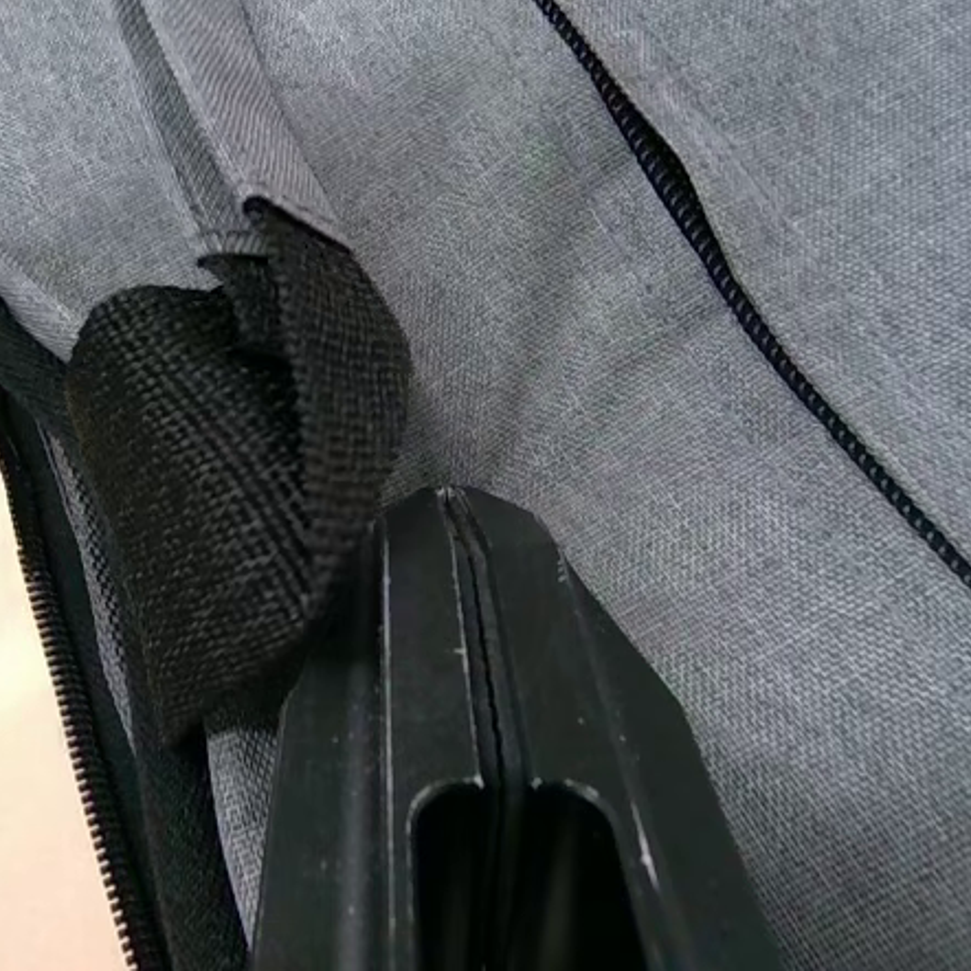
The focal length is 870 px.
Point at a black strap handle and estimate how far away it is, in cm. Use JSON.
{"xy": [247, 477], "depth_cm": 7.4}
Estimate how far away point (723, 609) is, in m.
0.087
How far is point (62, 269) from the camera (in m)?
0.104
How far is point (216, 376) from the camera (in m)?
0.080
